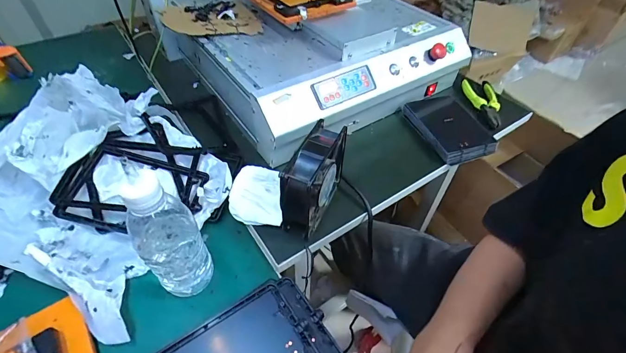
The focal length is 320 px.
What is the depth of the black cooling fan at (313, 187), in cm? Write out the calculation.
Opposite edges: (329, 130), (286, 229)
Real size parallel to the image plane ≈ 14.7 cm
Size in pixels = √((329 − 286)² + (229 − 130)²) = 108 px
Depth = focal length × real size / size in pixels = 320 × 14.7 / 108 = 43.6 cm
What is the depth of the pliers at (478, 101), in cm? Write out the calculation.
Opposite edges: (463, 78), (499, 126)
Real size parallel to the image plane ≈ 11.9 cm
Size in pixels = √((499 − 463)² + (126 − 78)²) = 60 px
Depth = focal length × real size / size in pixels = 320 × 11.9 / 60 = 63.5 cm
